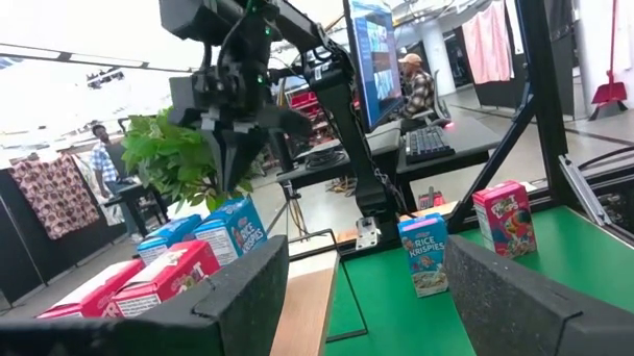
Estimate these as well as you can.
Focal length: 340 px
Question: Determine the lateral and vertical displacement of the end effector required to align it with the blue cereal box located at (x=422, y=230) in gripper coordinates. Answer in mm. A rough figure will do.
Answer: Right 121 millimeters and down 181 millimeters

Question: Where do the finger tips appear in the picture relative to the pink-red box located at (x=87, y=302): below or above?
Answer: Above

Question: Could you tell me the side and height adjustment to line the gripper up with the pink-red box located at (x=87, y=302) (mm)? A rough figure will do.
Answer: Left 199 millimeters and down 110 millimeters

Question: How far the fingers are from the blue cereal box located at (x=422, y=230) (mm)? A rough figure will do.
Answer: Roughly 432 millimeters

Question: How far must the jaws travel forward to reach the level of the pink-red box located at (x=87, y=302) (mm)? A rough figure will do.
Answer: Roughly 111 millimeters

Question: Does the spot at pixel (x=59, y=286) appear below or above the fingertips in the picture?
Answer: Below

